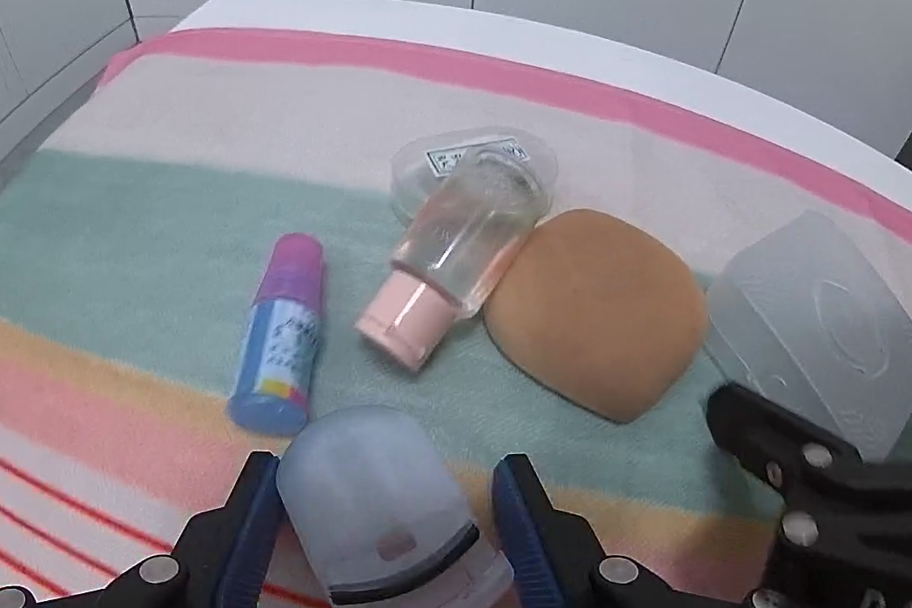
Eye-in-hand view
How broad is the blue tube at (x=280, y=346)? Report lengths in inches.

0.7 in

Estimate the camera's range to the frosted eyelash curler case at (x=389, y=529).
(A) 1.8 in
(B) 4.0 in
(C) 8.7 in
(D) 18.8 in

B

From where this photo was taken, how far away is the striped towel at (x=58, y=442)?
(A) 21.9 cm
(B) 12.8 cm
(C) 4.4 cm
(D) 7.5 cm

B

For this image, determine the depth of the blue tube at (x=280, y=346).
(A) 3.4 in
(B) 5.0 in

B

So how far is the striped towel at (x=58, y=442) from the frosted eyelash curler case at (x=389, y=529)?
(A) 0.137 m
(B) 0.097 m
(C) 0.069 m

B

